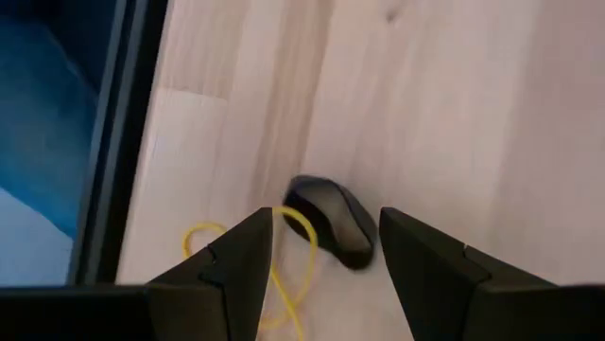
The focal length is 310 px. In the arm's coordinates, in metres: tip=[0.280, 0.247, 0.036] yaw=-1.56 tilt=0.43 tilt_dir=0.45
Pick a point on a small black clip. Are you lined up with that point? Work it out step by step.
Small black clip: pixel (330, 223)
Where the gripper would land: (337, 214)
Error right in the image ≈ -0.003 m
Error up in the image ≈ -0.004 m
Image right, in the arm's axes = (cos(yaw), sin(yaw)) = (cos(-1.56), sin(-1.56)) = (0.011, -1.000)
Image up, in the arm's axes = (-sin(yaw), cos(yaw)) = (1.000, 0.011)
Move = error right × image right + error up × image up = -0.003 × (0.011, -1.000) + (-0.004) × (1.000, 0.011) = (-0.004, 0.003) m
Goal = tip + move = (0.280, 0.247) + (-0.004, 0.003) = (0.276, 0.250) m
Distance to move = √((-0.004)² + 0.003²) = 0.005 m
Lined up (within 0.02 m)? 0.005 < 0.02, so yes
